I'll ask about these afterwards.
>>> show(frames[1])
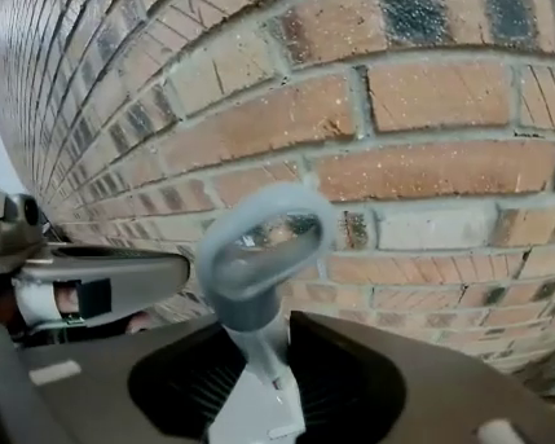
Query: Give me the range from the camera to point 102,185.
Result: 35.0 centimeters
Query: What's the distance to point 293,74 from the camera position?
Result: 12.9 centimeters
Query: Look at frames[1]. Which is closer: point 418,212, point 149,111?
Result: point 418,212
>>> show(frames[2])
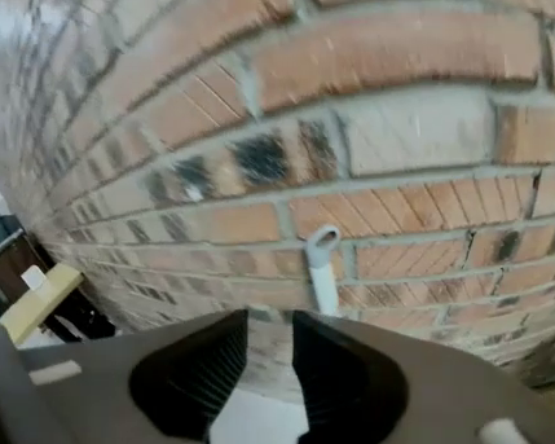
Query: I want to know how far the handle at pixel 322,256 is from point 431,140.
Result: 14.1 centimeters
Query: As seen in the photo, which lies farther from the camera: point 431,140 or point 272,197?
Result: point 272,197
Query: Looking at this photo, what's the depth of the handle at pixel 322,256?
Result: 19.4 centimeters
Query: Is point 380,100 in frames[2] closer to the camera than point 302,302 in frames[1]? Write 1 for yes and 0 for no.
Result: 1
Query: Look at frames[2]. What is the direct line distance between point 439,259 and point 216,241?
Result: 25.8 centimeters
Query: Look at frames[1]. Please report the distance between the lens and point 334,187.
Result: 17.6 centimeters
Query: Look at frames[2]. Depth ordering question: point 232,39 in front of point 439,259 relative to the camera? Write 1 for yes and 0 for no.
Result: 1
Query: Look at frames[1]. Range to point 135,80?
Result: 17.2 centimeters
